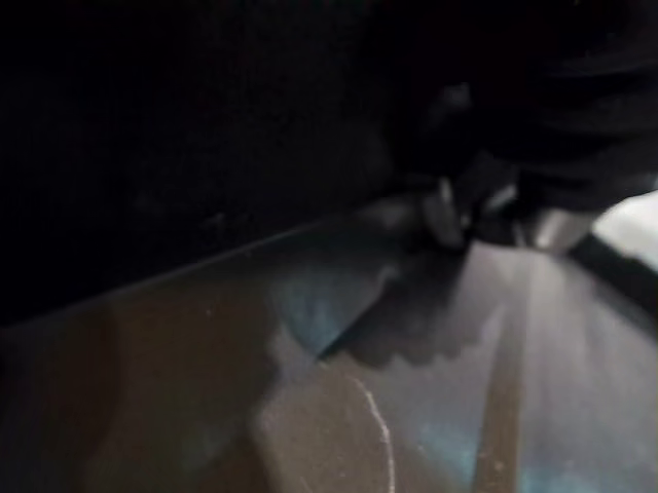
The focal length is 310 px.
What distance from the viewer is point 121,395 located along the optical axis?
0.213 ft

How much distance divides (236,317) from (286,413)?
0.029m

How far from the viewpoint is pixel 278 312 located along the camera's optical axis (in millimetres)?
89

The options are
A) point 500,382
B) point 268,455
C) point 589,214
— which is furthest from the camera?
point 589,214

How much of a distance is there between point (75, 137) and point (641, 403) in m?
0.192

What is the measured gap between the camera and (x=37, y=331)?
7.1 centimetres

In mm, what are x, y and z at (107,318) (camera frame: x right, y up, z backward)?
(-58, -16, -78)

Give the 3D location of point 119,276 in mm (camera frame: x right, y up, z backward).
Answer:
(-60, -6, -86)

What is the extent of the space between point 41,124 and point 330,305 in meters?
0.081

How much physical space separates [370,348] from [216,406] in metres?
0.043

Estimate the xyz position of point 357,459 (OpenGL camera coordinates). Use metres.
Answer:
(0.004, -0.044, -0.068)

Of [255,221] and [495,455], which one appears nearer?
[495,455]

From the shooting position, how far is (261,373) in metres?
0.075

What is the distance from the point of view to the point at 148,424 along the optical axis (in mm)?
62

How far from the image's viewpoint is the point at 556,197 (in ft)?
0.410

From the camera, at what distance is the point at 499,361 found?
10.5 cm

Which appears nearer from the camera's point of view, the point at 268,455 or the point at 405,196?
the point at 268,455

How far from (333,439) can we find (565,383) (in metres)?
0.087

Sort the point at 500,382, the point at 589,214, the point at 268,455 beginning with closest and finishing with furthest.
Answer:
the point at 268,455 → the point at 500,382 → the point at 589,214

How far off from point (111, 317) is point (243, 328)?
0.032 meters

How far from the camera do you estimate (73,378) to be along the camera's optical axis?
65 mm

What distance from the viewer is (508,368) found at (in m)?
0.104

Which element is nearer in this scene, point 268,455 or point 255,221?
point 268,455
